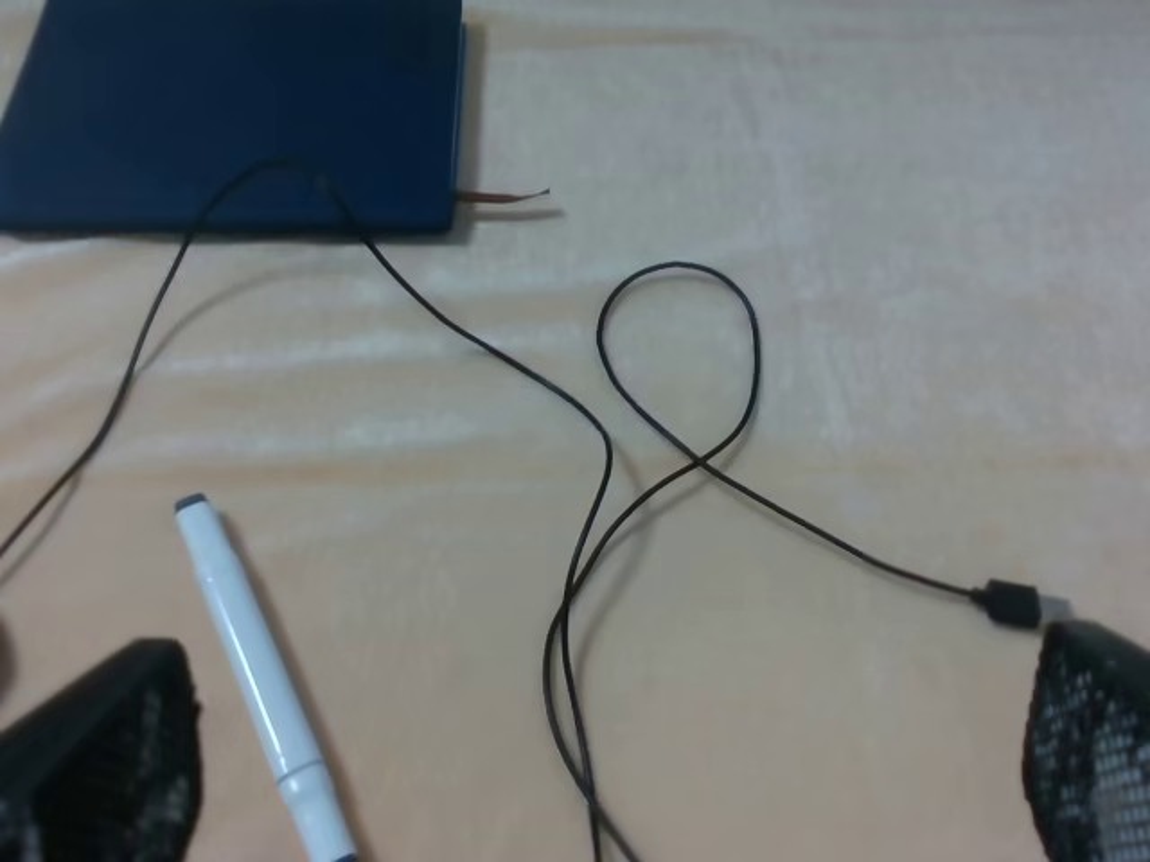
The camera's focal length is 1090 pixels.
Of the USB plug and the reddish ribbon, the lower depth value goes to the USB plug.
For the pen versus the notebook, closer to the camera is the pen.
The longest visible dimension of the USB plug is 1.4 inches.
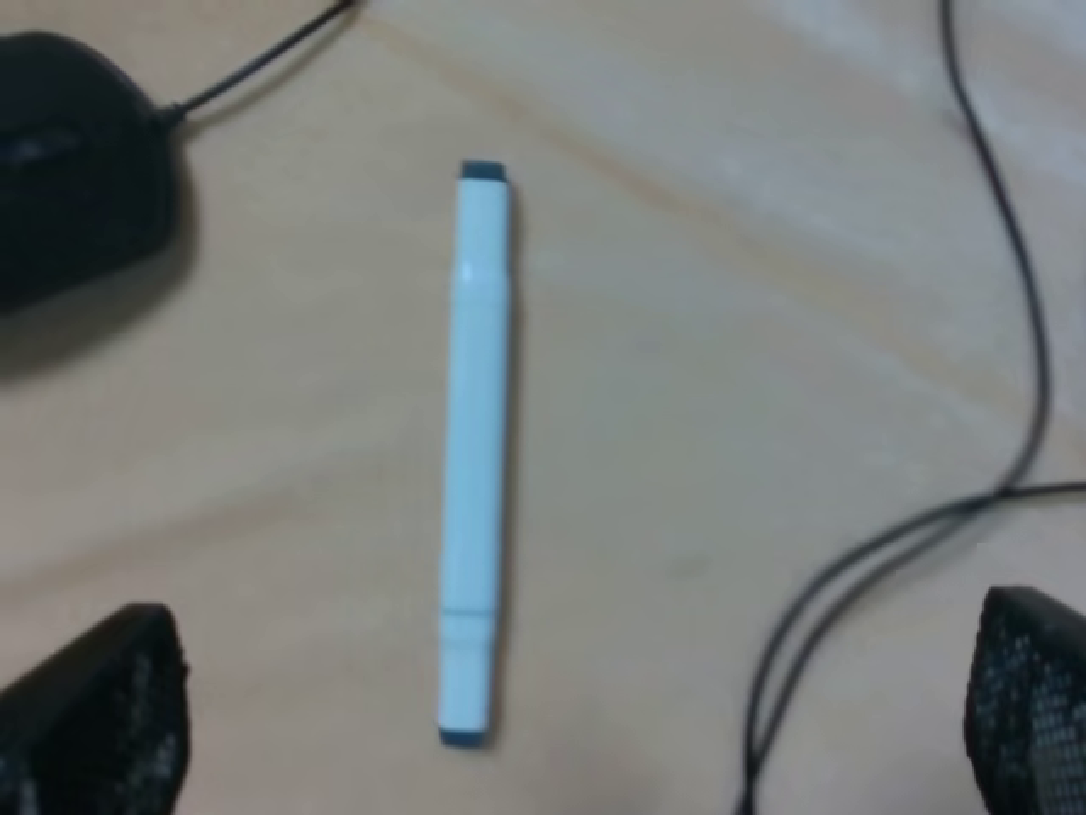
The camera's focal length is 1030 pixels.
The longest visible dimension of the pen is 6.1 inches.
